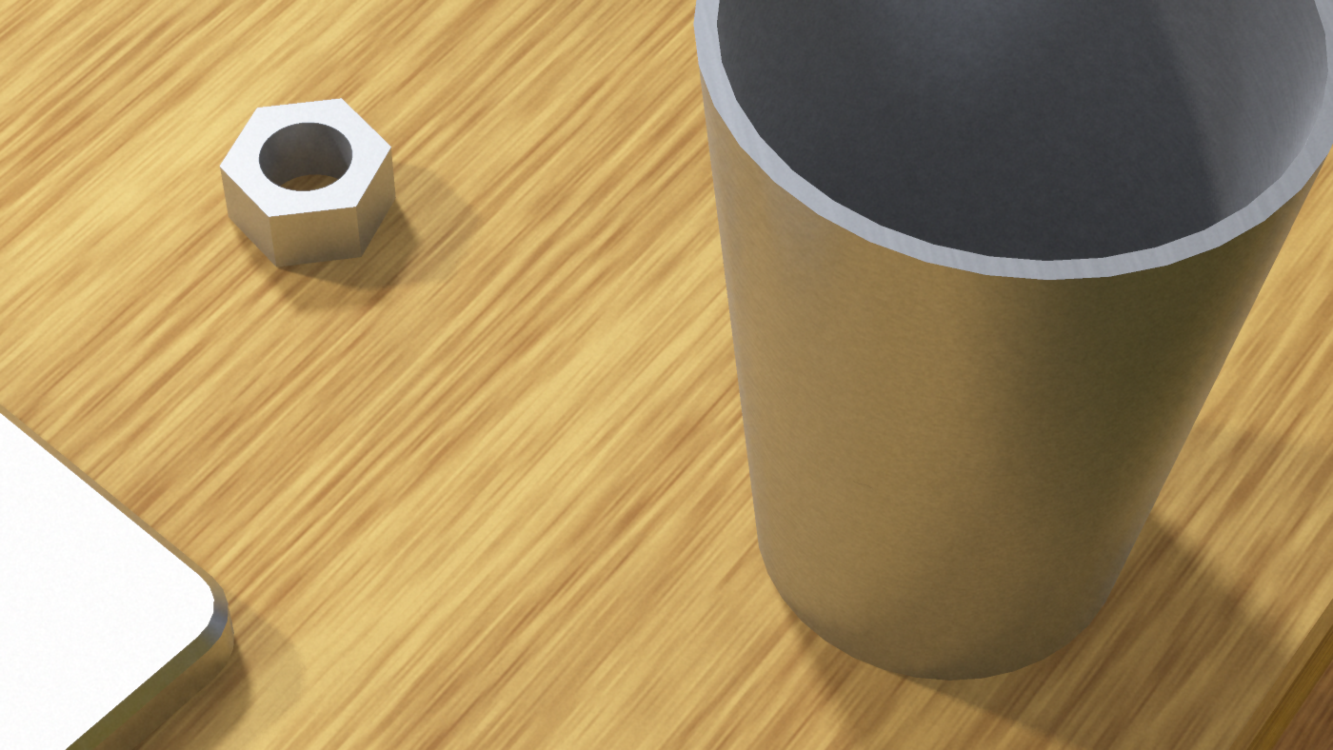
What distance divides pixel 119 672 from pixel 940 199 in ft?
0.477

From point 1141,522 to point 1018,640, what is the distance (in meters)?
0.027

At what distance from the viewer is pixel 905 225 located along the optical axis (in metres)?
0.426

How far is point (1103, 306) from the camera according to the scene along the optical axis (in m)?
0.330

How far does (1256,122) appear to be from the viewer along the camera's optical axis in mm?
373

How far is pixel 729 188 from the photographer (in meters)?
0.351

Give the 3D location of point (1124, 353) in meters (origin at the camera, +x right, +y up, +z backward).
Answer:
(0.058, 0.003, -0.342)

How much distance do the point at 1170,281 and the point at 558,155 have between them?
17.9cm

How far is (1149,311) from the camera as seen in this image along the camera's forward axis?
334 millimetres

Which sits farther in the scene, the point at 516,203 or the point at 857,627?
the point at 516,203

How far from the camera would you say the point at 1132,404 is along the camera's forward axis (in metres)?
0.355

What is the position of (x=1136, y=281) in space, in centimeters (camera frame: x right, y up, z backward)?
(5.7, 1.1, -32.7)

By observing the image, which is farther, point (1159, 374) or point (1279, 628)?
point (1279, 628)

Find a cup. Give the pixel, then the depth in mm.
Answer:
(974, 379), 344 mm

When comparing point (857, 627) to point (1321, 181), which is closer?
point (857, 627)

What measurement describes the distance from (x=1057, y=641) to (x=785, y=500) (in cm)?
5.3

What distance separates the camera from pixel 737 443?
44.8 centimetres

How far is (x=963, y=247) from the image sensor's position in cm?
43.0
